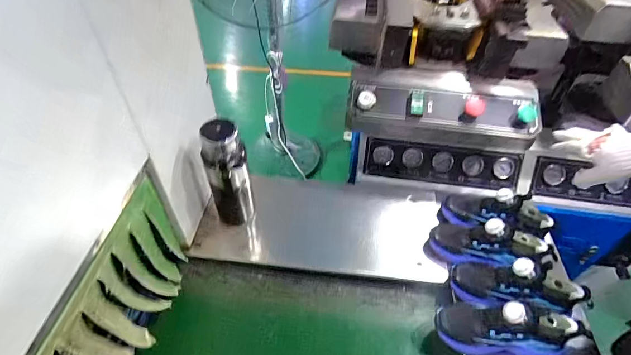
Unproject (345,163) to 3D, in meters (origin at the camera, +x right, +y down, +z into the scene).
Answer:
(0.134, -0.060, 1.549)

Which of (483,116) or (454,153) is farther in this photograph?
(454,153)

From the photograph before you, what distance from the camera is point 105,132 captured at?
482 mm

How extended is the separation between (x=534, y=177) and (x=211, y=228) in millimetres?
817

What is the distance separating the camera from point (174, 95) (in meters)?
0.644

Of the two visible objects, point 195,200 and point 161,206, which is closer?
point 161,206

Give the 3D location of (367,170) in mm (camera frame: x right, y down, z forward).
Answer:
(144, -19, 977)

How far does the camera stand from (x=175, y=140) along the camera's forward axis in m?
0.653

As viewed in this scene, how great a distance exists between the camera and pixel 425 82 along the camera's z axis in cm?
84.8

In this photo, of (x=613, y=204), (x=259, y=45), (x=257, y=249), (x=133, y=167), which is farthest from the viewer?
(x=259, y=45)

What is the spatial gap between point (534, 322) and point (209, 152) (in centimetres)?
59.9

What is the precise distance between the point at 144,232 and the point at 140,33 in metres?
0.310

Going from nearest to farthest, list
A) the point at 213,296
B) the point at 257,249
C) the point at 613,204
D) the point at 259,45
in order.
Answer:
the point at 213,296, the point at 257,249, the point at 613,204, the point at 259,45

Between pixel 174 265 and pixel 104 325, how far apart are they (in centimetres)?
19.0

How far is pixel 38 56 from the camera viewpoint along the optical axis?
38.9 cm

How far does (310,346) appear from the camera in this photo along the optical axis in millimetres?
644

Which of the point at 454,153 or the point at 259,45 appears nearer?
the point at 454,153

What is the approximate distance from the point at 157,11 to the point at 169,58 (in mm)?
82

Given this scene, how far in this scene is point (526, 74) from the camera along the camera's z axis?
84.0 cm

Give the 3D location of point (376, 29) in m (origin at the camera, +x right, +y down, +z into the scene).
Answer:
(0.149, -0.365, 0.865)

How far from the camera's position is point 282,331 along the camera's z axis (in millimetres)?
656

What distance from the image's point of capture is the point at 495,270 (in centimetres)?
63.4

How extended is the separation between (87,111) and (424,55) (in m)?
0.676
